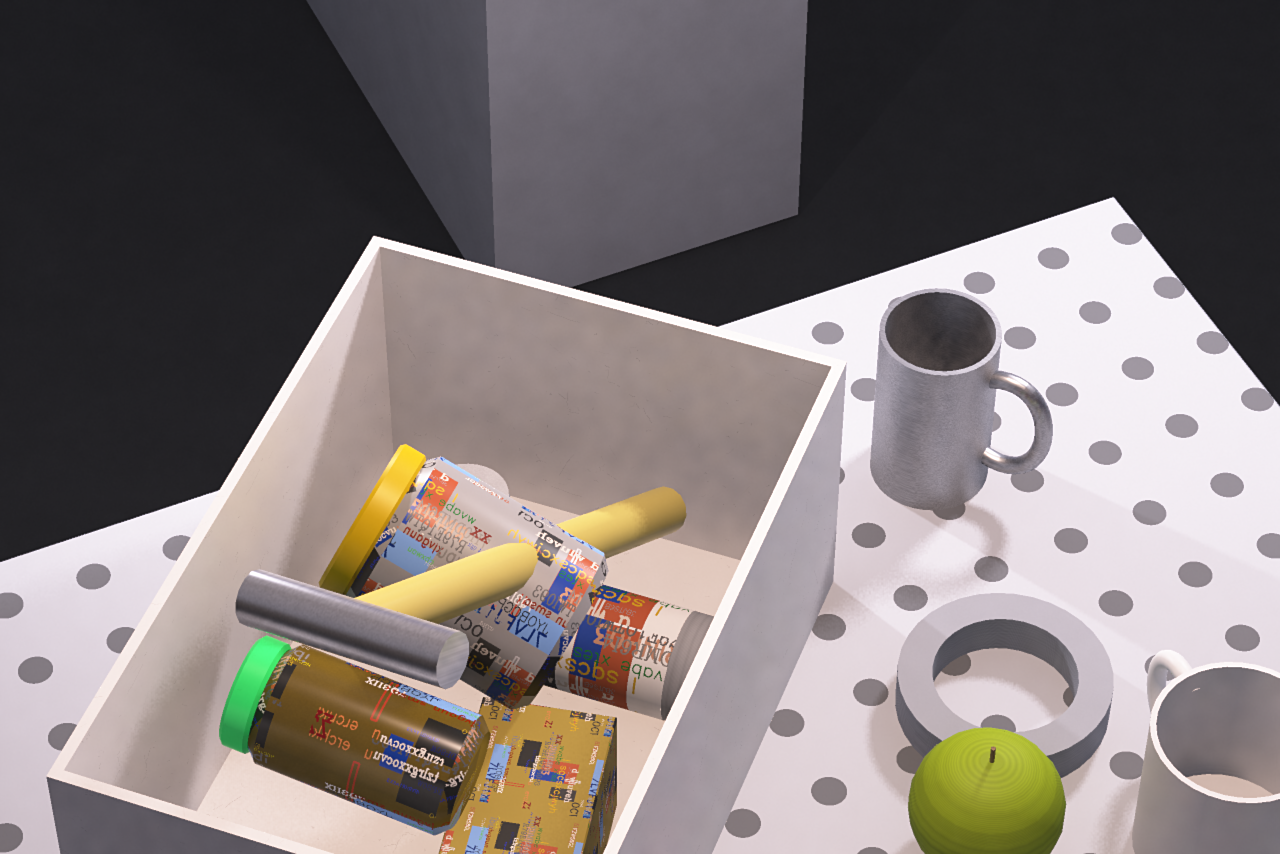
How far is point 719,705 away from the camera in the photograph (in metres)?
1.83

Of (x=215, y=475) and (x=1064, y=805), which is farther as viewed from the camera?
(x=215, y=475)

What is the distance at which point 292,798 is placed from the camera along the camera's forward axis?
1924 mm

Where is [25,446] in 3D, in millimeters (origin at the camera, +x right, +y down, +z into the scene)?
(-533, 17, 3265)

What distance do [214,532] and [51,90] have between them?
1.82 meters

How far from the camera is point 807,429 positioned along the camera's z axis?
1873 mm

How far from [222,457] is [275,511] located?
4.445ft

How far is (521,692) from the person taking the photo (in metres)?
1.83

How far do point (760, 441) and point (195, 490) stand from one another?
134.5 centimetres

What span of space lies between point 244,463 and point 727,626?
25.6 cm

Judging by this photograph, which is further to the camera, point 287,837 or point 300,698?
point 287,837

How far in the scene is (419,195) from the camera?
3483 mm

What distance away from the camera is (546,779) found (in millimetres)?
1842

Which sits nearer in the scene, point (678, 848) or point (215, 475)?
point (678, 848)

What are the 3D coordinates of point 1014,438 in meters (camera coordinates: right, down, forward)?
(0.209, 0.006, 2.102)

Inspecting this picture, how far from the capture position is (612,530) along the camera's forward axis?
1887 mm

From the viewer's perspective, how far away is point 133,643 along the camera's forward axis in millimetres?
1777

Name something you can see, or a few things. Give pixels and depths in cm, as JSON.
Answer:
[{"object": "jar", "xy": [457, 526], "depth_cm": 181.9}]
